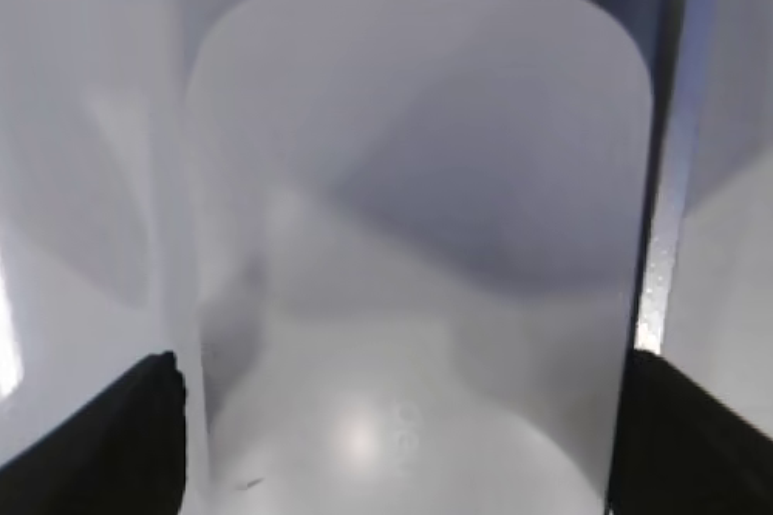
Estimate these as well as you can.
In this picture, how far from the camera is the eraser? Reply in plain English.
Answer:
Around 0.104 m.
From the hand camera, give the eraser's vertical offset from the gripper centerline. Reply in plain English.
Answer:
Nudge it 0.029 m up.
